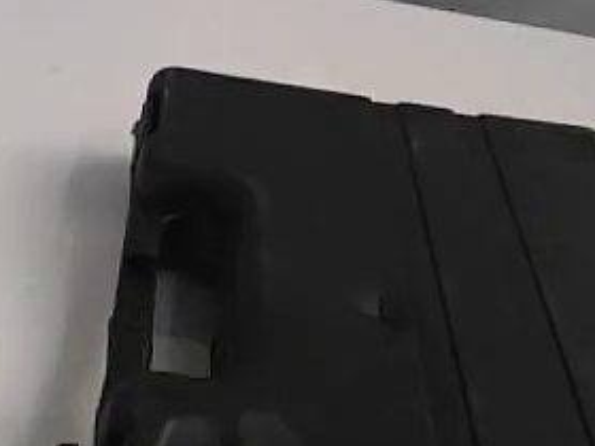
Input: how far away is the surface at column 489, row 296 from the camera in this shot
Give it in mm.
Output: 389 mm.
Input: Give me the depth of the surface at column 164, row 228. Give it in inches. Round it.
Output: 16 in.
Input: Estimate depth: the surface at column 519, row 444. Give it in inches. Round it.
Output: 13 in.
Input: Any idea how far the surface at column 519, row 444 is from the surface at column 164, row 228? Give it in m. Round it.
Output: 0.16 m.
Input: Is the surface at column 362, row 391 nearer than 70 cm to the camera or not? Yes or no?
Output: Yes.
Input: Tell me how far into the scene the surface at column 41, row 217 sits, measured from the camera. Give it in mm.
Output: 456 mm.
